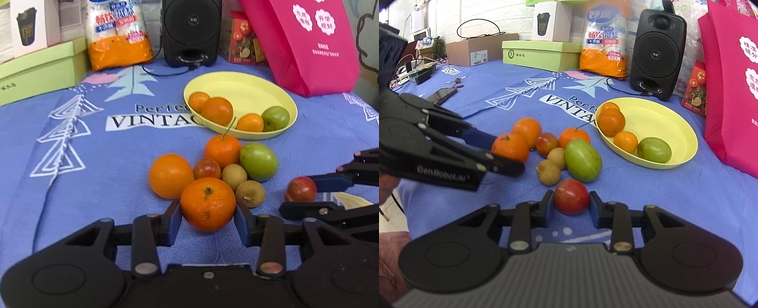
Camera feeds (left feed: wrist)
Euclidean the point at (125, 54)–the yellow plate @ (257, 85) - 11 inches
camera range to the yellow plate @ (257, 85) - 15 inches
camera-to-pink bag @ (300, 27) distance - 14 inches
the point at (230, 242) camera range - 7 inches
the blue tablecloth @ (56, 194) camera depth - 8 inches
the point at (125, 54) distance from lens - 17 inches
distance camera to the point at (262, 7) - 14 inches
